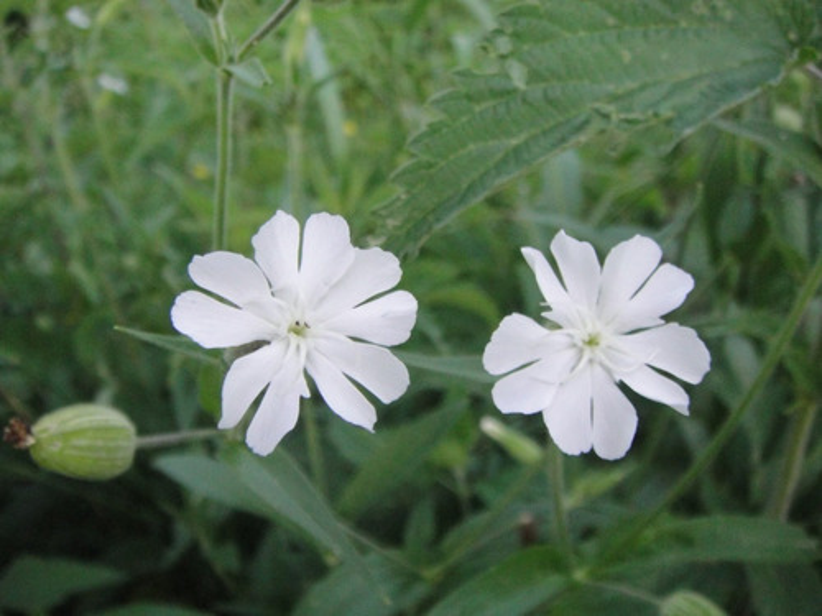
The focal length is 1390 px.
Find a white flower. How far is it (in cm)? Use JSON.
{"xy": [300, 324], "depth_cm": 16.9}
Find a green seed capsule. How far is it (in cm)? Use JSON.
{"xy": [84, 442], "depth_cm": 18.3}
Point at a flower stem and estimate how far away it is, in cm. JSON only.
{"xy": [559, 501], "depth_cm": 19.7}
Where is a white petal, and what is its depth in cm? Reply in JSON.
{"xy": [216, 322], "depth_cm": 16.3}
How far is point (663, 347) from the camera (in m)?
0.17
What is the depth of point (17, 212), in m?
0.27
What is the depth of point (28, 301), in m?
0.26
